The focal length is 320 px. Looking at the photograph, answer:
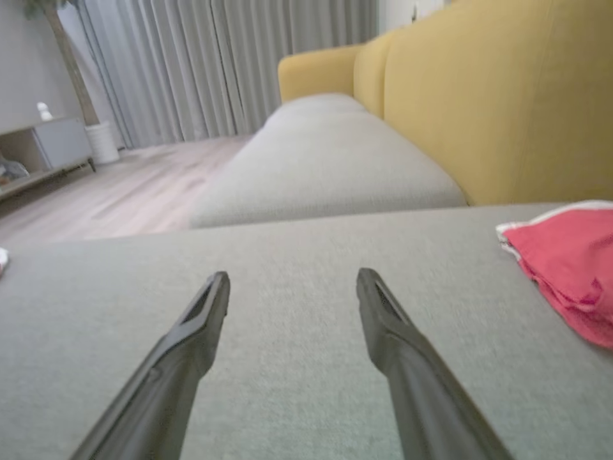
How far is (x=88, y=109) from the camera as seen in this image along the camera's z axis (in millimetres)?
2966

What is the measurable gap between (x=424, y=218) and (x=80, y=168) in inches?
138.50

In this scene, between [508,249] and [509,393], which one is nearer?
[509,393]

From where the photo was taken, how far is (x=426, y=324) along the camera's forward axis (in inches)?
9.00

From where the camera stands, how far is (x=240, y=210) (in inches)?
24.12

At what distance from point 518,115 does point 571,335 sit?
411 millimetres

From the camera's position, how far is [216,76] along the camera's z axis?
3.45 meters

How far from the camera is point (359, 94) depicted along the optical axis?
217.1 cm

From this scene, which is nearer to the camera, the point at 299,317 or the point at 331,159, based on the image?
the point at 299,317

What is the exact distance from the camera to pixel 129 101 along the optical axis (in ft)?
11.63

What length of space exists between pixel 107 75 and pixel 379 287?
171.52 inches

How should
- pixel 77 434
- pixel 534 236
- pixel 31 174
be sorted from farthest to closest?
pixel 31 174
pixel 534 236
pixel 77 434

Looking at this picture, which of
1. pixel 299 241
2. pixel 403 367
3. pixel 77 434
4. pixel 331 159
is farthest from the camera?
pixel 331 159

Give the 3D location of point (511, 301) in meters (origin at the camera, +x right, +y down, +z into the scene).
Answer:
(0.156, 0.055, 0.243)

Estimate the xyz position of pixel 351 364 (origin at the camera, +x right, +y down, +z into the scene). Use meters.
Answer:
(0.030, 0.088, 0.202)

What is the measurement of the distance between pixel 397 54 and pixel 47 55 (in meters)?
3.17

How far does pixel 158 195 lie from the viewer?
6.375 feet

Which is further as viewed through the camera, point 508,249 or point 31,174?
point 31,174

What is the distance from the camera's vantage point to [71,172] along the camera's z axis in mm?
2939

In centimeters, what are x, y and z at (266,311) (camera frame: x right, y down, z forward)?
(-3.3, 6.7, 25.3)

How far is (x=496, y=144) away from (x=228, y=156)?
2393 millimetres

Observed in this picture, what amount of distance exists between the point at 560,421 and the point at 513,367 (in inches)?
1.42

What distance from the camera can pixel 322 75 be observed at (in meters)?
2.62
